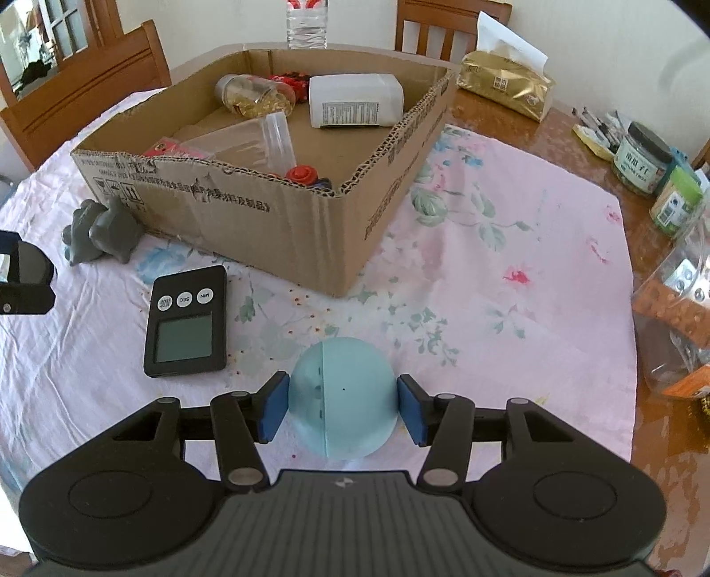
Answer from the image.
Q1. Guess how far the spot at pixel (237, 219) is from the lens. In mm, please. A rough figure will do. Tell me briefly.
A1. 160 millimetres from the camera.

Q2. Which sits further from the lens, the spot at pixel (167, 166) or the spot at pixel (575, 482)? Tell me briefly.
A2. The spot at pixel (167, 166) is more distant.

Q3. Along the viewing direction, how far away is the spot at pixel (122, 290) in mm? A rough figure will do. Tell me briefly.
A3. It's about 196 millimetres away.

